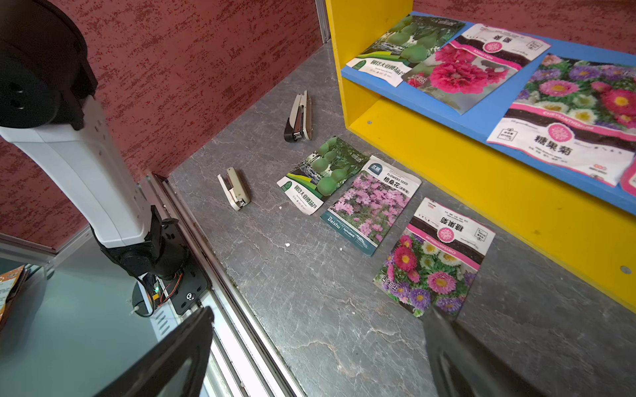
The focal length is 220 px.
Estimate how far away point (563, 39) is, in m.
0.420
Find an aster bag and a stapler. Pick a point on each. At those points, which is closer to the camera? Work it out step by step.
Aster bag: at (427, 273), depth ≈ 34.2 cm
Stapler: at (299, 121), depth ≈ 54.8 cm
Compare the depths: 34.2 < 54.8
Closer: aster bag
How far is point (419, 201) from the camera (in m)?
0.403
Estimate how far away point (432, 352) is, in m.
0.087
